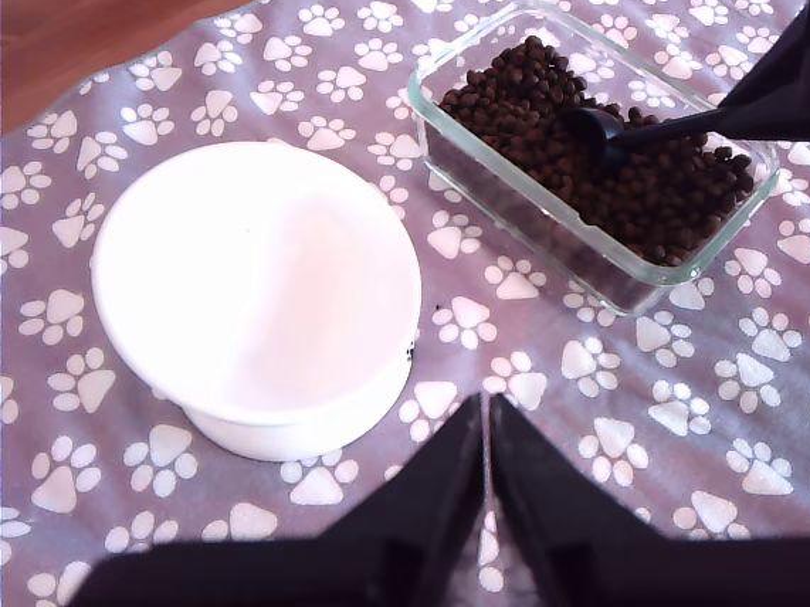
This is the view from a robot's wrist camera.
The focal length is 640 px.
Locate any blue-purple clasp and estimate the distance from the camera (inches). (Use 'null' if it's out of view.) null
